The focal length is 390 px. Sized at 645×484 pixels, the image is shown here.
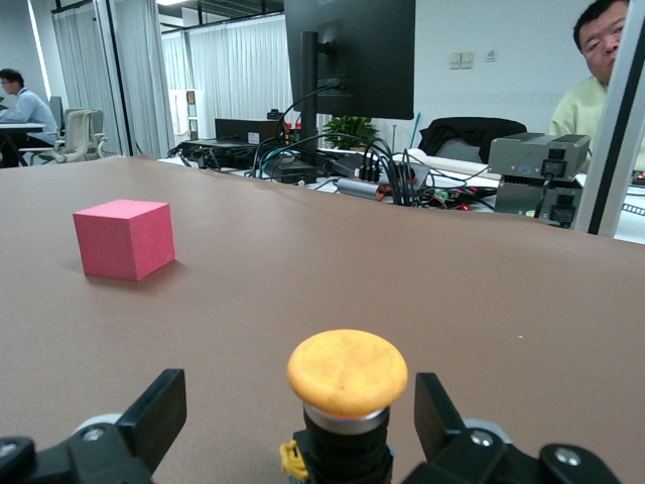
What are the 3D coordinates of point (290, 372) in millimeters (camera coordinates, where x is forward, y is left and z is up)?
(121, 11, -39)

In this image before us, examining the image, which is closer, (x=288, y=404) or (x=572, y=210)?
(x=288, y=404)

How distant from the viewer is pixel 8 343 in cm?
25.9

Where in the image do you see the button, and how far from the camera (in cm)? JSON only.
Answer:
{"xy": [348, 371], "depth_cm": 11.8}

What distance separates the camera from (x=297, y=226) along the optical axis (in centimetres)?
52.5

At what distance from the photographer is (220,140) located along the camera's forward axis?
1.183m

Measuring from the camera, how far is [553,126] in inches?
57.02

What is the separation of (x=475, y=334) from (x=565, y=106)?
145.9 centimetres

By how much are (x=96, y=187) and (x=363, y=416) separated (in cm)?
80.1

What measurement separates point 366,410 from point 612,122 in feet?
1.505

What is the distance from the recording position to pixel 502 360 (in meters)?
0.250

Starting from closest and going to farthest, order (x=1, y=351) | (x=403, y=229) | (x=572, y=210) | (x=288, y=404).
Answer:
(x=288, y=404) → (x=1, y=351) → (x=403, y=229) → (x=572, y=210)

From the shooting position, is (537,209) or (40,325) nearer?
(40,325)

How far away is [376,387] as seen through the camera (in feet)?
0.367

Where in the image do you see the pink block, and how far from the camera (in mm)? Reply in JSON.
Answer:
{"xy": [125, 238], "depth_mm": 337}

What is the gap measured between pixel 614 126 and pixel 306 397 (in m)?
0.465

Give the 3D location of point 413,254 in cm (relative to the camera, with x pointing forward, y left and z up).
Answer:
(43.0, -9.7, -0.9)

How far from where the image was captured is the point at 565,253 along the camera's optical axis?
1.384 feet

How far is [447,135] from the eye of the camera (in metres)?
2.022
